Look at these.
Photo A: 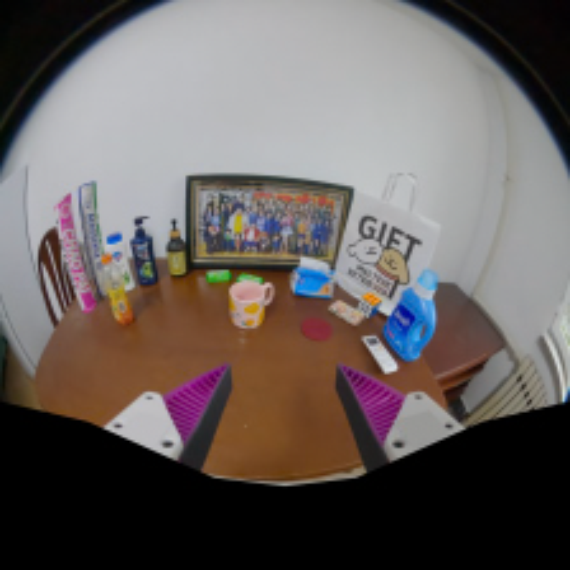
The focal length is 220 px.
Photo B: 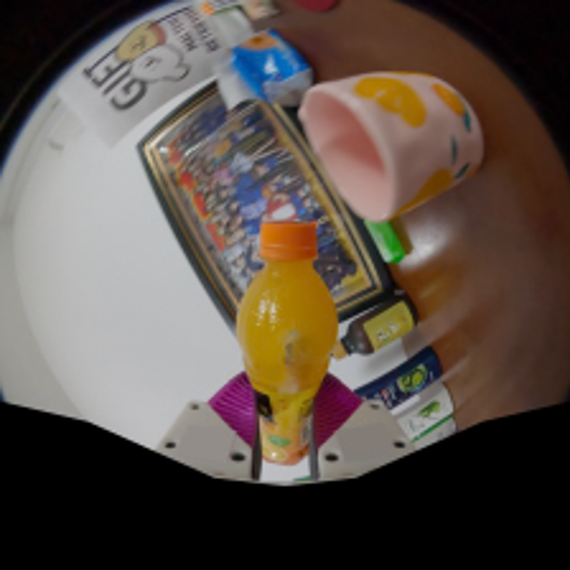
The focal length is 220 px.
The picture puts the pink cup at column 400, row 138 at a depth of 2.7 inches.
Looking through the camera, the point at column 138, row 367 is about 23.6 inches away.
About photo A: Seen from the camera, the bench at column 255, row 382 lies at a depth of 17.6 inches.
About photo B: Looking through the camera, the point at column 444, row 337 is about 11.0 inches away.
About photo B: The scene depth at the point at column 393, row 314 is 14.0 inches.
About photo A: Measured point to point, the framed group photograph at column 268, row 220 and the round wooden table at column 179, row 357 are 21.8 inches apart.
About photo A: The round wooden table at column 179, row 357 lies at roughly 18.4 inches from the camera.
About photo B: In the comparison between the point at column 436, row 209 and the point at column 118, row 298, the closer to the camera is the point at column 436, row 209.
